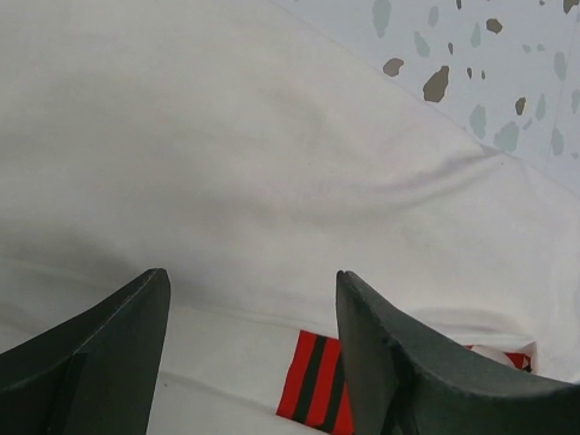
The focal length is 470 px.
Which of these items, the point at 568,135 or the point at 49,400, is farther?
the point at 568,135

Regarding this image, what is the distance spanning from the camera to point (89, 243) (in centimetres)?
17.1

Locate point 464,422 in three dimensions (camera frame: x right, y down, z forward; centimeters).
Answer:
(1.9, 2.3, 5.3)

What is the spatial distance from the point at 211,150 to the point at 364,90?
3.34 inches

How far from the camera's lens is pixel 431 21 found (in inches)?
9.72

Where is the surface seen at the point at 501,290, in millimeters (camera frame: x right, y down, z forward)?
(131, 45, 295)

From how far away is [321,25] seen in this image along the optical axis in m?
0.213

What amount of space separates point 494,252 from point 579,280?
0.100m

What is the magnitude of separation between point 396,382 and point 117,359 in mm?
58

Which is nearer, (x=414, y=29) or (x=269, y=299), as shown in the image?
(x=269, y=299)

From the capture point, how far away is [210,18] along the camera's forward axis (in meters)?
0.186

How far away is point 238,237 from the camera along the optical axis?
0.201 metres

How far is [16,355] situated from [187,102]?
0.410ft

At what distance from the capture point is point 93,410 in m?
0.086

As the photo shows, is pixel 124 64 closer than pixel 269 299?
Yes

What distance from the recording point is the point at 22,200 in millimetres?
158

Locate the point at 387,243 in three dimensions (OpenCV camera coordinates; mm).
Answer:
(50, 13, 244)

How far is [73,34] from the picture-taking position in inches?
6.35

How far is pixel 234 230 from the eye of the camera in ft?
0.656

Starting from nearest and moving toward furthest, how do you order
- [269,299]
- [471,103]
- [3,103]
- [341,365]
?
[3,103] < [269,299] < [341,365] < [471,103]

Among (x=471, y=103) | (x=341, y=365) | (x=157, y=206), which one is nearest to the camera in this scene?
(x=157, y=206)

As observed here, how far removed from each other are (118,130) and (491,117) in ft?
0.700
